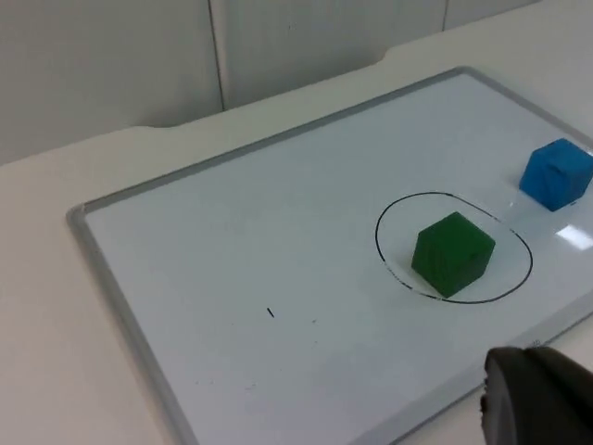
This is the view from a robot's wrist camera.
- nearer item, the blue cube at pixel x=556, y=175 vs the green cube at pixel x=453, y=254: green cube
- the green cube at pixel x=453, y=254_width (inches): 2.8
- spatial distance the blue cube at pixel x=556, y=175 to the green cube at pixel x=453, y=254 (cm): 17.8
